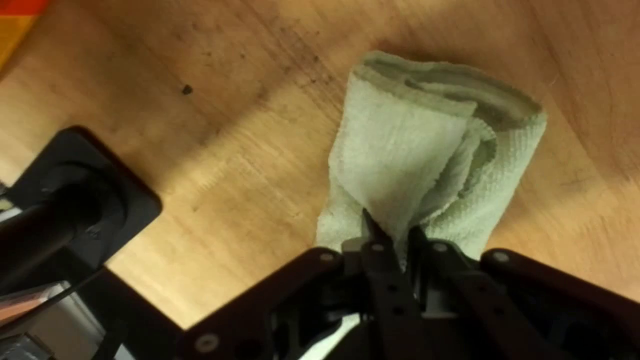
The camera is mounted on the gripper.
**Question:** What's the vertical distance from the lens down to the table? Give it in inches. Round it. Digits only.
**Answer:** 8

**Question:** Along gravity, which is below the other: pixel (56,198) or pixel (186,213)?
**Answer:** pixel (186,213)

